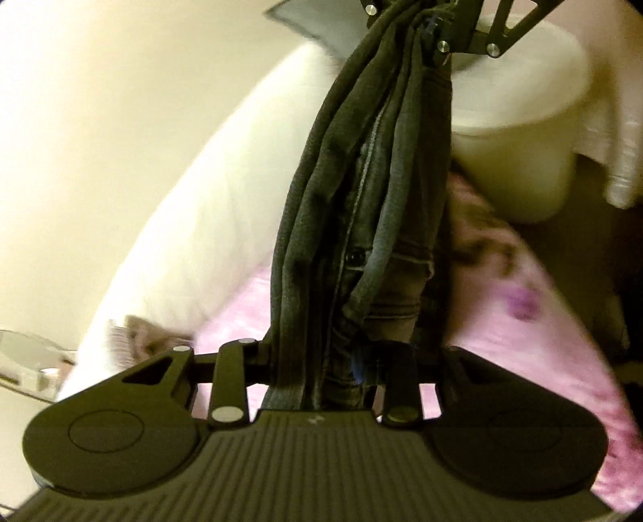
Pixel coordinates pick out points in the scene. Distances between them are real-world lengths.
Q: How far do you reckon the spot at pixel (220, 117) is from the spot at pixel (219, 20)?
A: Taking depth into account, the spot at pixel (220, 117) and the spot at pixel (219, 20) are 24.2 cm apart.
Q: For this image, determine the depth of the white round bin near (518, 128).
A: The z-distance from the camera to the white round bin near (518, 128) is 41.8 cm.
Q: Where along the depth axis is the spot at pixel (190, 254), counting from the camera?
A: The distance from the camera to the spot at pixel (190, 254) is 69.4 cm.
